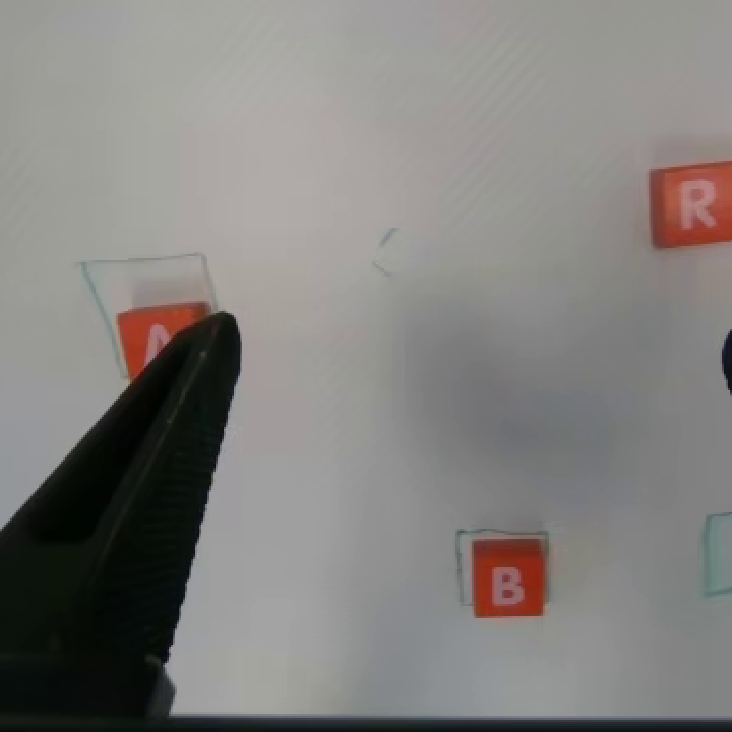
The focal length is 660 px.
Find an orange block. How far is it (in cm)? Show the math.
Pixel: (696, 192)
Opposite edges: (693, 164), (701, 243)
Span in the image = √((701 - 693)² + (243 - 164)²) = 79 px
Actual span ≈ 2.9 cm
Distance = focal length × actual span / span in the image = 660 × 2.9 / 79 = 24.2 cm
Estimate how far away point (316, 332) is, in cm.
26.5
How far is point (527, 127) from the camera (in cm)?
24.8
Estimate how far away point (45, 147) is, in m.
0.25
